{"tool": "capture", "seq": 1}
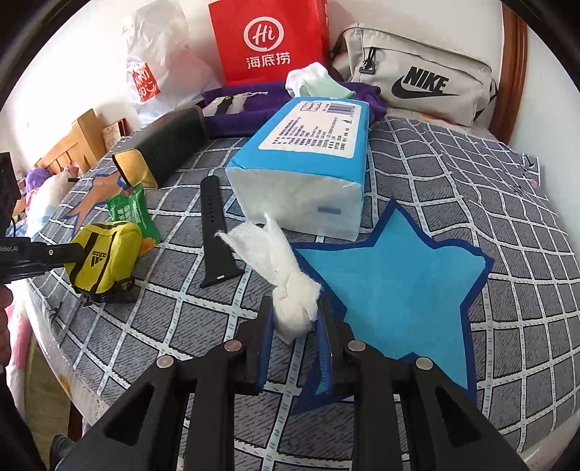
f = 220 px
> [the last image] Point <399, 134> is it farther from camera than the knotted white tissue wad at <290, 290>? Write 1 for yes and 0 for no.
1
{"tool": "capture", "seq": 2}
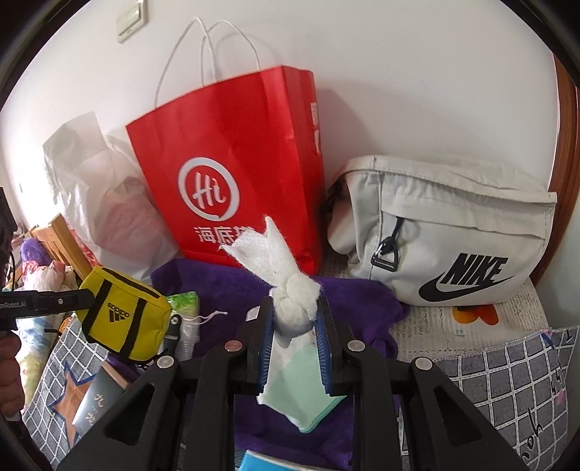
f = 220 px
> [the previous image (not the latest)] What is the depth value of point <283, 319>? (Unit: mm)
108
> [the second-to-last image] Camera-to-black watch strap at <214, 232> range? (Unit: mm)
170
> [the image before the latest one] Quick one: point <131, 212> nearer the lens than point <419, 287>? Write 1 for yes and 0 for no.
0
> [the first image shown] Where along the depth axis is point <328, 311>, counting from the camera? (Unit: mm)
102
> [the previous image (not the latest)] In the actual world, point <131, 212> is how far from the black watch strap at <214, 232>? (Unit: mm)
121
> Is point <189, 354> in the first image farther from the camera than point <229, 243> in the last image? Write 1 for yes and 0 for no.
0
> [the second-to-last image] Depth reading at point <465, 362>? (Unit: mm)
91
